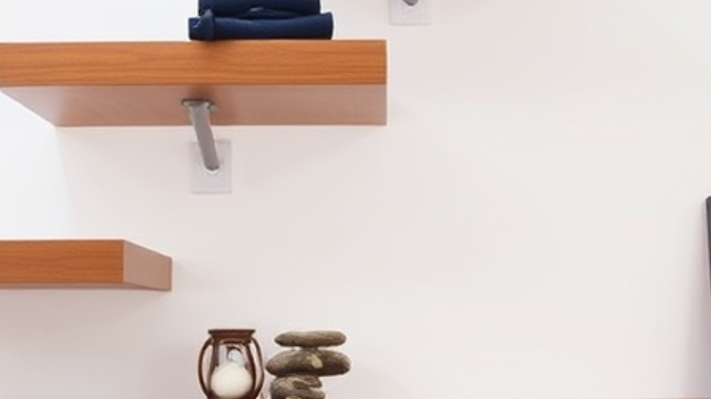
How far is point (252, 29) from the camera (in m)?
2.051
